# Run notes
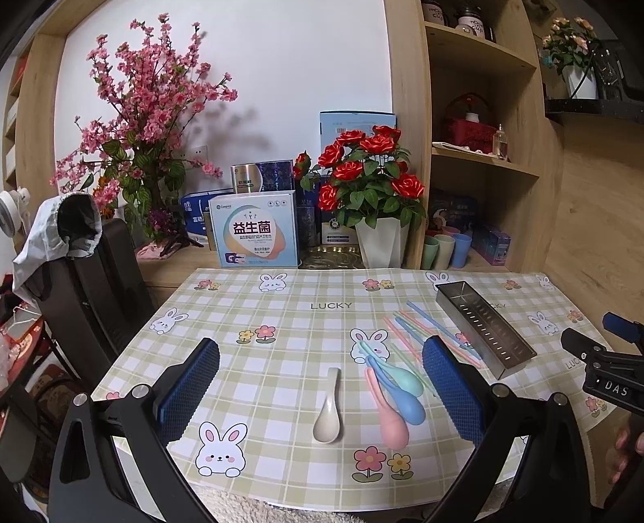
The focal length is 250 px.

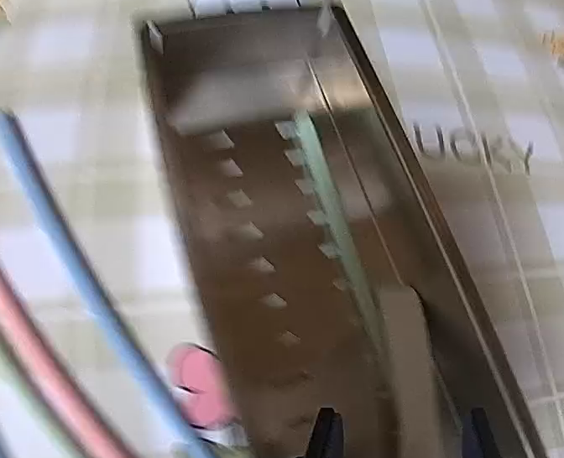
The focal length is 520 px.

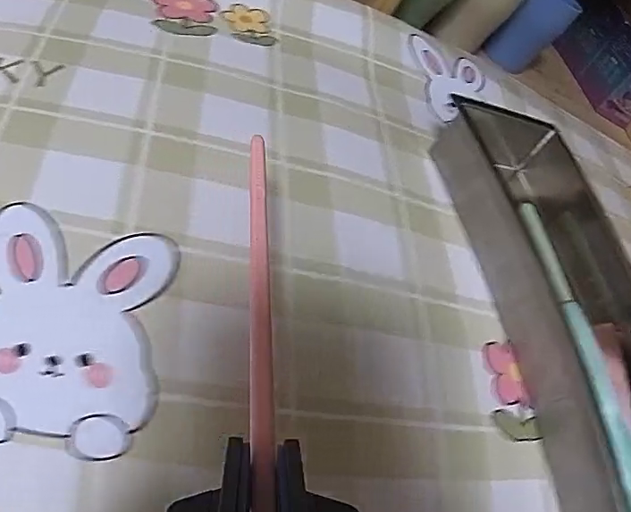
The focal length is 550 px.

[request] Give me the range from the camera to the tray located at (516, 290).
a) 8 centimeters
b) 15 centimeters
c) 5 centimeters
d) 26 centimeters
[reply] d
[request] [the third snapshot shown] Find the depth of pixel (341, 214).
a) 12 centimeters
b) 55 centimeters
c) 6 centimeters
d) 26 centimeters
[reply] d
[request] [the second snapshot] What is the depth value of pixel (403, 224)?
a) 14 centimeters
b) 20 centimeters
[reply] b
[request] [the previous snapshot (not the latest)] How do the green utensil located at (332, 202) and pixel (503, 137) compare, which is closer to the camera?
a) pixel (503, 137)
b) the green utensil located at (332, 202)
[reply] b
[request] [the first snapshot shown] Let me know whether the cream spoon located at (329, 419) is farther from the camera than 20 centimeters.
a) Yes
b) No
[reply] a
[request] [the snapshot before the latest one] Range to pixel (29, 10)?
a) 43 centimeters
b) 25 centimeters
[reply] b
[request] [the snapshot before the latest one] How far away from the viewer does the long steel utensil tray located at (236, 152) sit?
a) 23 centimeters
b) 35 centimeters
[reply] a
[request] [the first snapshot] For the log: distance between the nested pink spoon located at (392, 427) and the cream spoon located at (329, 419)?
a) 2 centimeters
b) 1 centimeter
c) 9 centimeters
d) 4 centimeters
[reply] c
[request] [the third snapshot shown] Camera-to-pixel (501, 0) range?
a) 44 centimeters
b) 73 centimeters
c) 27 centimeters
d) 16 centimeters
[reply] a
